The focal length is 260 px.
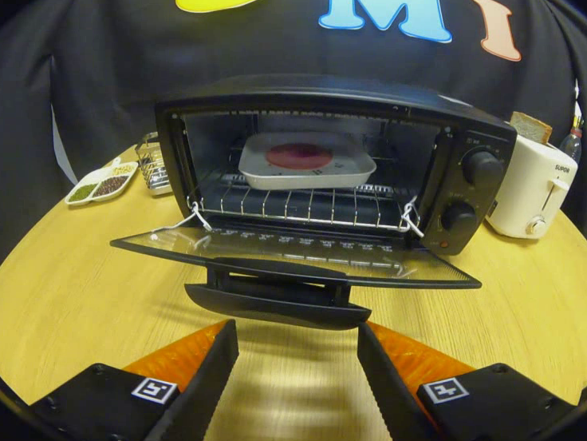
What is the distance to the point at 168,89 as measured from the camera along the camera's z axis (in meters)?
0.580

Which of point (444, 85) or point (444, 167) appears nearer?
point (444, 167)

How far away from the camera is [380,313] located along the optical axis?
0.214 metres

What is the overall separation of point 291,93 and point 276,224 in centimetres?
15.6

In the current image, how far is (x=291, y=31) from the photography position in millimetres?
471

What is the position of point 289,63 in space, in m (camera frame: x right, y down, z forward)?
(-0.014, -0.457, 0.537)

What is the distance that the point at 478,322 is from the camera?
0.191 metres

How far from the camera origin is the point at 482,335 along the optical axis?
0.582 feet

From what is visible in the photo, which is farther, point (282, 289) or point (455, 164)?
point (455, 164)

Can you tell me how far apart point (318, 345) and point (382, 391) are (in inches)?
4.27

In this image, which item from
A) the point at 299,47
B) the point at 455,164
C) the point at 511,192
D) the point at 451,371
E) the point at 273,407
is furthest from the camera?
the point at 299,47

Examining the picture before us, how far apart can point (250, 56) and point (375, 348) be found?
28.02 inches

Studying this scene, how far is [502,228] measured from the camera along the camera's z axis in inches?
11.32

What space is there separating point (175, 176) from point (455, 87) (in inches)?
29.35

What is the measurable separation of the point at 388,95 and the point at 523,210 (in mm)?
277

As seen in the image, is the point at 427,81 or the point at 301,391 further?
the point at 427,81

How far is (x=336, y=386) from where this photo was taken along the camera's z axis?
6.16 inches

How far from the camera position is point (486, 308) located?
0.661 feet

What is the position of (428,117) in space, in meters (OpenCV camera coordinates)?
(0.107, -0.094, 0.169)

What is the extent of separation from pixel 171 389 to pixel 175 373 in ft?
0.064

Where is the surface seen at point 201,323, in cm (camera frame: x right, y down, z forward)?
(-8.3, 10.5, 20.3)

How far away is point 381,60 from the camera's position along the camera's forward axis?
0.508 m

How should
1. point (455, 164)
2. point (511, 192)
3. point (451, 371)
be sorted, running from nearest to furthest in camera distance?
1. point (451, 371)
2. point (455, 164)
3. point (511, 192)
